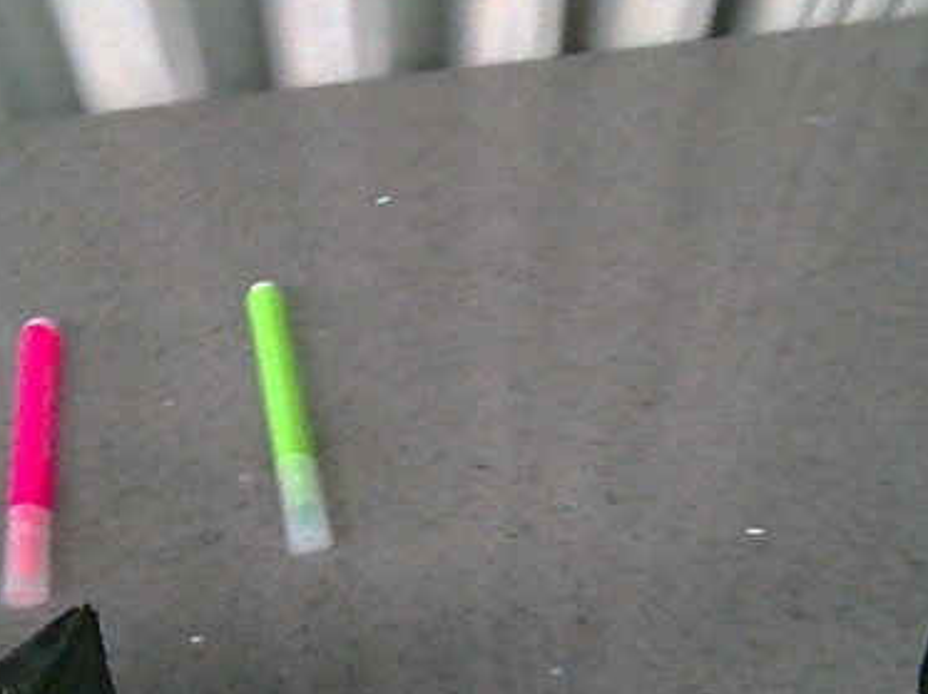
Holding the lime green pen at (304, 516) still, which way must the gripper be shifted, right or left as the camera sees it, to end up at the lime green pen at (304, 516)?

left

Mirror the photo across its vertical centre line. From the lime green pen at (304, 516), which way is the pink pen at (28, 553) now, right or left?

right

